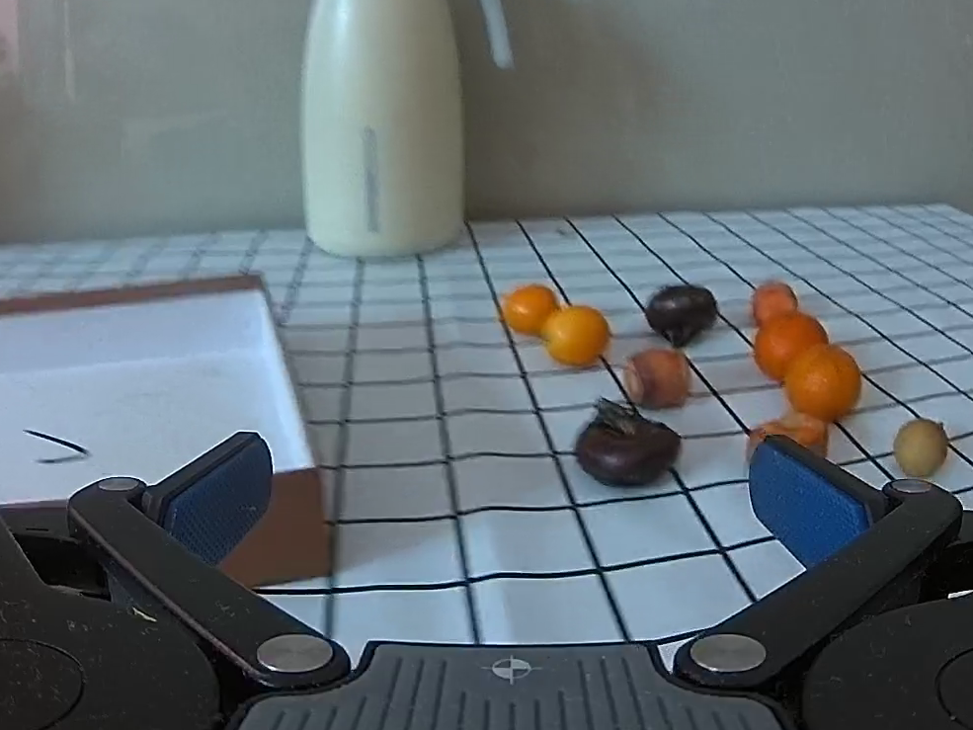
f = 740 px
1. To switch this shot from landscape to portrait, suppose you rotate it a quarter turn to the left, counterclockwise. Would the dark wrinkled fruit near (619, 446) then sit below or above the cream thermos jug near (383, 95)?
above
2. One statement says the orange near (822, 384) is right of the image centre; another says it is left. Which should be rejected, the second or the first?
the second
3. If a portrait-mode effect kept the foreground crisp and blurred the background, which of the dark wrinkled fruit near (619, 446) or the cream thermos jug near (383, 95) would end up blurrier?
the cream thermos jug
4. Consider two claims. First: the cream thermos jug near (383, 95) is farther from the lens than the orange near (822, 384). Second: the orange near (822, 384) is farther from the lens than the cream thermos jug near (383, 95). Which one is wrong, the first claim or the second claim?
the second claim
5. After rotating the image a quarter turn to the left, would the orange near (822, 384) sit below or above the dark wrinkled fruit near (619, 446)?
above
